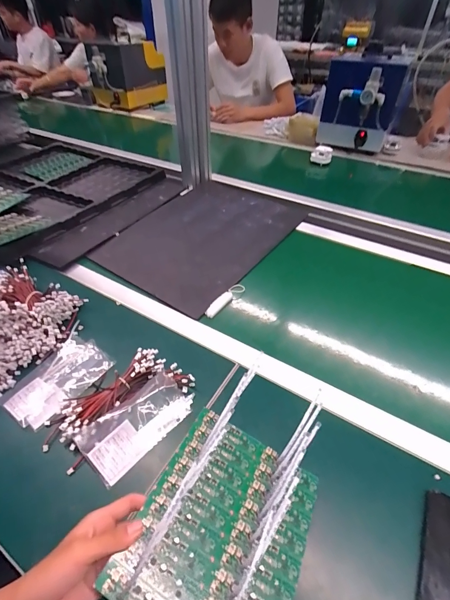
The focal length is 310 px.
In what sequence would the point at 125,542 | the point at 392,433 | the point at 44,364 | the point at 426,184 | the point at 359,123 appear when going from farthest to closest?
the point at 426,184 > the point at 359,123 > the point at 44,364 > the point at 392,433 > the point at 125,542

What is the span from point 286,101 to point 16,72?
6.039 feet

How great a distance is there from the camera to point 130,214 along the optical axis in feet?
2.785

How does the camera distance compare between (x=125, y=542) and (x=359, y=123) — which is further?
(x=359, y=123)

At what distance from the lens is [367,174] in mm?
1189

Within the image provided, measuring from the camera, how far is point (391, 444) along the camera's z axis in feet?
1.365

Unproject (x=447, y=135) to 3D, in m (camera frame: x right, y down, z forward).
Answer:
(0.771, -0.570, 1.084)

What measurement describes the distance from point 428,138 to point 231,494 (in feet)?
4.261

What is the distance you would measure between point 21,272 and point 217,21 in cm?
129.6

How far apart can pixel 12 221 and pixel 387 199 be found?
1.369 meters

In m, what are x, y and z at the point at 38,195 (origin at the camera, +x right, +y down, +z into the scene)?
(-0.534, -0.300, 0.895)

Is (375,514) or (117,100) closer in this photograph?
(375,514)

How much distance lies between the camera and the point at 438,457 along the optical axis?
0.404 meters

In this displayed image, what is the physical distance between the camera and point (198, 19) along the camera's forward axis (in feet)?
2.488

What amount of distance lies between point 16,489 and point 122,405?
155mm

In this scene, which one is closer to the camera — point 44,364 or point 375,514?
point 375,514

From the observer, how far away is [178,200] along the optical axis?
2.978ft

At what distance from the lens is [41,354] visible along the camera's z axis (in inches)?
20.45

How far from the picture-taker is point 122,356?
0.521 metres

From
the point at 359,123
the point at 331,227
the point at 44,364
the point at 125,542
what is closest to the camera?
the point at 125,542

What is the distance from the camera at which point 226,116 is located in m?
1.451

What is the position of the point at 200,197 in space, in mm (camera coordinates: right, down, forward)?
(-70, -299, 909)

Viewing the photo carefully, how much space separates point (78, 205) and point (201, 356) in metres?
0.616
